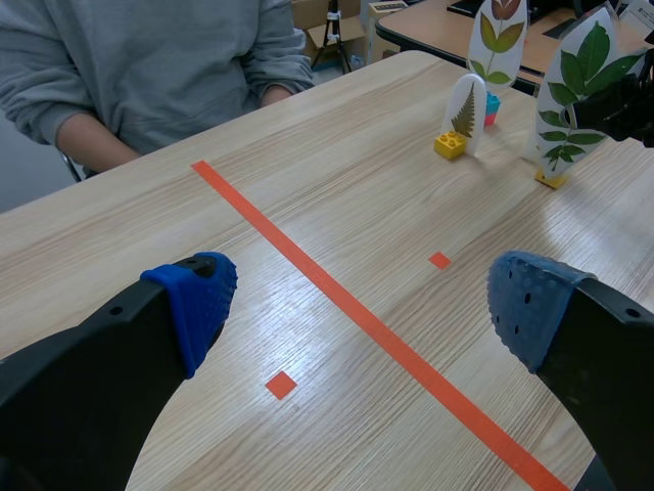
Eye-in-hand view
estimated 3D distance, pixel 162,372 to the compound-leaf card located at 572,98 (metres): 0.49
sensor-to-pixel 123,431 distance (metres): 0.08
the compound-leaf card located at 572,98 camera distance (metres): 0.43
pixel 445,327 camera range (metres): 0.39
Euclidean distance pixel 324,398 to pixel 63,420 (metres): 0.29
pixel 474,57 depth (metres): 0.58
depth reading for pixel 426,380 (metres): 0.35
